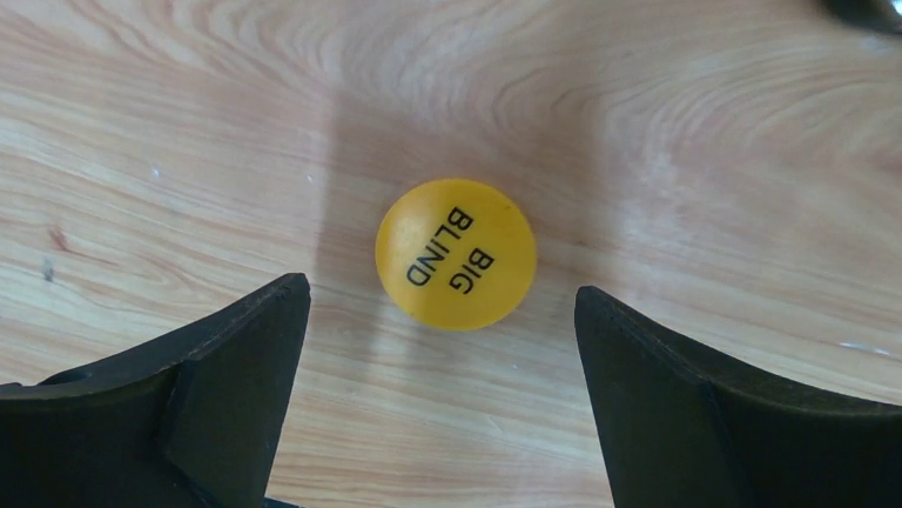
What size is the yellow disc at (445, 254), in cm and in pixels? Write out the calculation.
Actual size ≈ 4.9 cm
Endpoints: (376, 254), (536, 254)
Size in pixels = 536 - 376 = 160 px
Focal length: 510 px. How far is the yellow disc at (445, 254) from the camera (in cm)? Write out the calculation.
Depth = focal length · actual size / size in pixels = 510 · 4.9 / 160 = 15.6 cm
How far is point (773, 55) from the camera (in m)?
0.131
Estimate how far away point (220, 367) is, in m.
0.093
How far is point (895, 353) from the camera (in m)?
0.151
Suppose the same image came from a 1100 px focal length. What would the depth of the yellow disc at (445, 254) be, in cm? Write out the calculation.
Depth = focal length · actual size / size in pixels = 1100 · 4.9 / 160 = 33.7 cm
